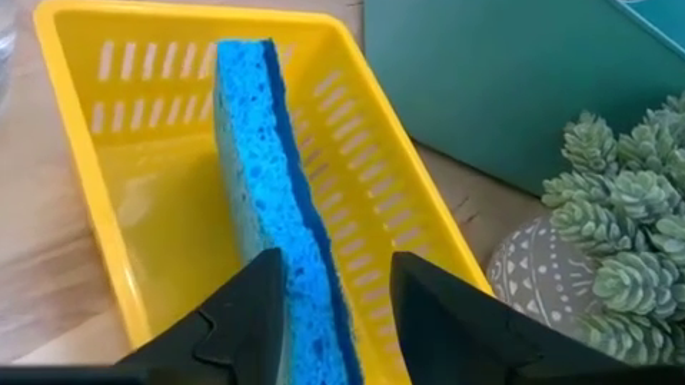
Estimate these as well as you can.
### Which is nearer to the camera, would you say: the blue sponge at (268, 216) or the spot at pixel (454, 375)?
The spot at pixel (454, 375), I think.

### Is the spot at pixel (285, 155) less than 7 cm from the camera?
No.

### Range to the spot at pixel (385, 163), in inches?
That's 7.2 in.

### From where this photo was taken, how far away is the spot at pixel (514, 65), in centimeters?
Maybe 21.2 cm.

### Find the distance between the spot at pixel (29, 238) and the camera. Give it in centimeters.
It's about 13.9 cm away.

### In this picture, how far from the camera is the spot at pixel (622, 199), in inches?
About 6.5 in.

